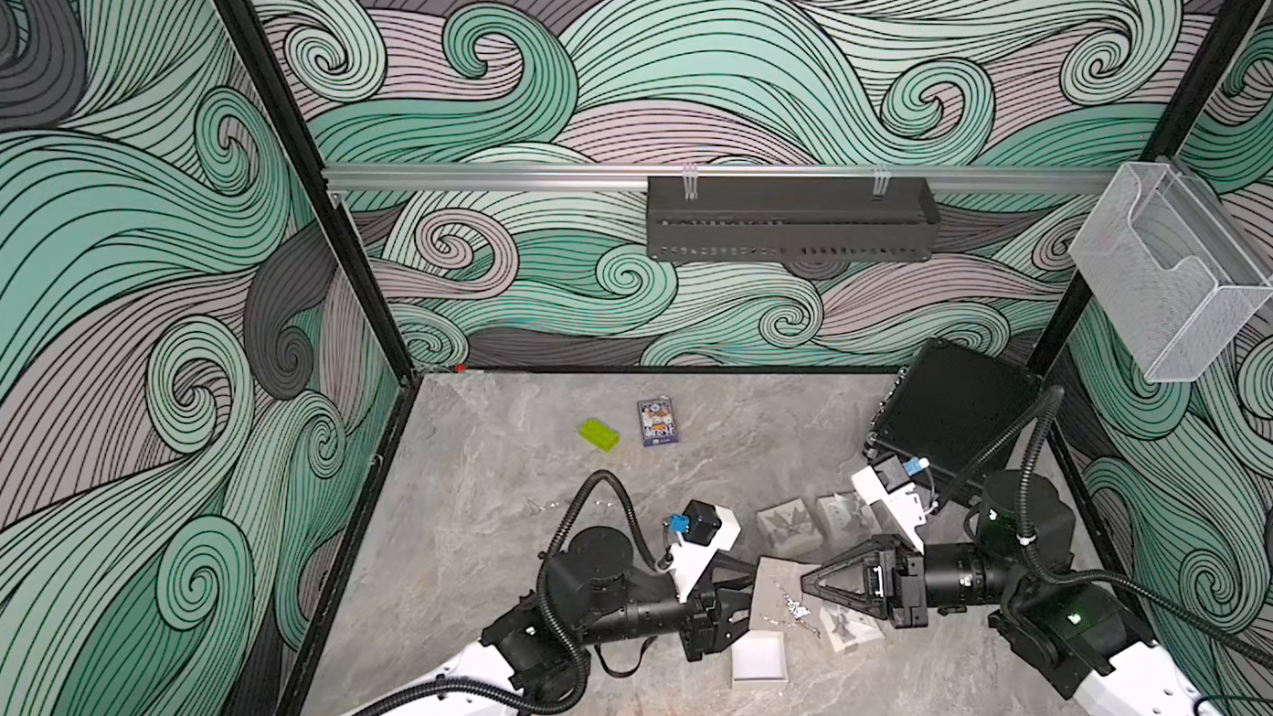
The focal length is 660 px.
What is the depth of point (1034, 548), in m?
0.525
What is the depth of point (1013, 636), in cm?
54.1
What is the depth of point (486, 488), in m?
1.068
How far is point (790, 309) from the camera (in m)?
1.188
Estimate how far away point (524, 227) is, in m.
1.063
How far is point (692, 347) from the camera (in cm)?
122.4
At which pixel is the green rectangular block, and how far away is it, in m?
(594, 430), 1.120 m
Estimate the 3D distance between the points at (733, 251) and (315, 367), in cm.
66.2
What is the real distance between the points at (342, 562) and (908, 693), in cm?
86.2
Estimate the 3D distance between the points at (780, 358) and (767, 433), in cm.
18.7
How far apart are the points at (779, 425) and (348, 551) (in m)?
0.736
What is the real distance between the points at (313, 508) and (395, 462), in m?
0.149
